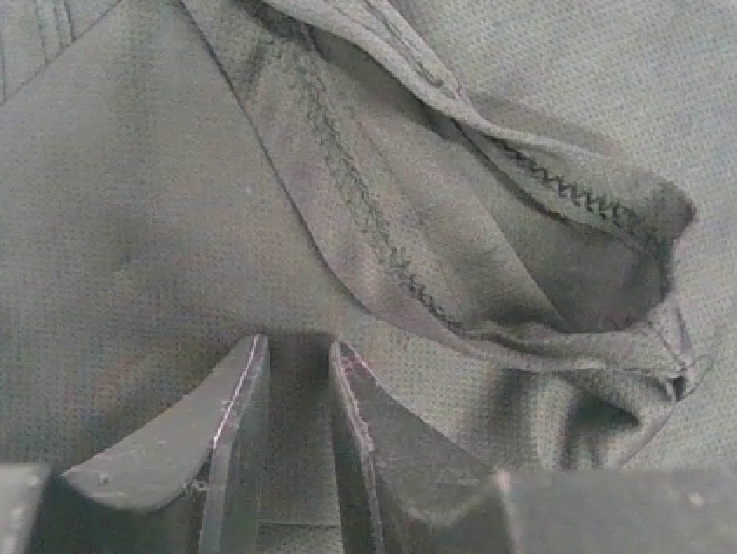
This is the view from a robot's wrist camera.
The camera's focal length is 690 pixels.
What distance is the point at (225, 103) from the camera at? Roughly 14.3 cm.
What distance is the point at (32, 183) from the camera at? Roughly 13.3 cm.
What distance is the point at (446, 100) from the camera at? Roughly 14.5 cm.
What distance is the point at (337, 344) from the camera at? Roughly 13.9 cm.
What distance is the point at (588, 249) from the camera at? Roughly 16.1 cm.
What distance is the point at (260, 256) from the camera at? Roughly 14.6 cm.
